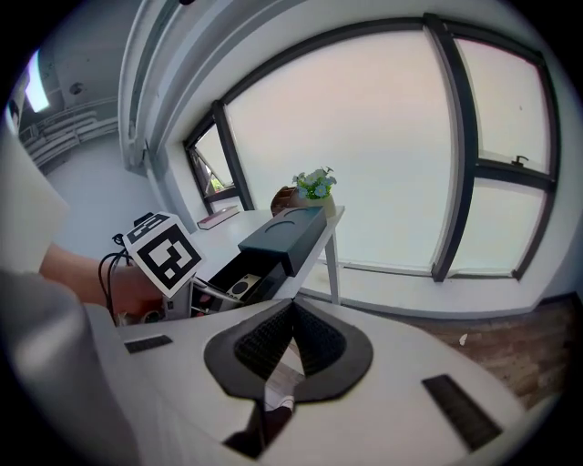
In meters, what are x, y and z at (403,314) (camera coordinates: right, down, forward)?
(0.730, 0.554, 0.693)

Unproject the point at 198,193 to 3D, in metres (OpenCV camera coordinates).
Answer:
(-1.329, -0.534, 1.652)

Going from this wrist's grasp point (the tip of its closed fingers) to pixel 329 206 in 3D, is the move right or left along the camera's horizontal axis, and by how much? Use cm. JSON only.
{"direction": "right", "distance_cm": 13.5}

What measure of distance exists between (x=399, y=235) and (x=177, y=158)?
98.04 inches

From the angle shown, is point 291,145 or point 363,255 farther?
point 363,255

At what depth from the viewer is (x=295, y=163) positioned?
3.101 ft

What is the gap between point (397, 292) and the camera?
78.1cm

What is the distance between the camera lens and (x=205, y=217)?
176.9 cm

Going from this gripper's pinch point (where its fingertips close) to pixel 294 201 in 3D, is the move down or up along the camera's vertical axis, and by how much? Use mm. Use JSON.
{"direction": "up", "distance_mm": 176}

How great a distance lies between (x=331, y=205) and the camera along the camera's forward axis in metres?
0.48

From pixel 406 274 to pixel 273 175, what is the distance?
1.34 metres

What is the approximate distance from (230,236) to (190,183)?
1606mm

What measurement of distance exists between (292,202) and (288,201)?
0.061 ft

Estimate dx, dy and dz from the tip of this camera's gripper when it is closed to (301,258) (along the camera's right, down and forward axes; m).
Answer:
(0.023, 0.007, 0.193)

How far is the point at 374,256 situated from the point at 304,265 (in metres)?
0.94

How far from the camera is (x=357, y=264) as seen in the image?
1105 millimetres

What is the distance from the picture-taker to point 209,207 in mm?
1784

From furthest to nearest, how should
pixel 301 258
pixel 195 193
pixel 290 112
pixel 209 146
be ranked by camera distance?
pixel 195 193 → pixel 209 146 → pixel 290 112 → pixel 301 258

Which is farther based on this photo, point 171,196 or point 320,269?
point 171,196

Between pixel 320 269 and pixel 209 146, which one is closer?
pixel 320 269

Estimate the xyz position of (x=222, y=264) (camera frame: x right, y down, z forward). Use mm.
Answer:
(-220, 101, 393)

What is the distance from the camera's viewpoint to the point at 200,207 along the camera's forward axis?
170.5 centimetres

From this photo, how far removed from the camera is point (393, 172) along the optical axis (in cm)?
66.4

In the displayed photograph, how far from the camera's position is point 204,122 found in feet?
3.45

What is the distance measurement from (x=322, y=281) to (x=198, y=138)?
1992 mm

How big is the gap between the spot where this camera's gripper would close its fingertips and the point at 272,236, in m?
0.23

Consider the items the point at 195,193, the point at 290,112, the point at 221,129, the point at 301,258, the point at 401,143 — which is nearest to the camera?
the point at 301,258
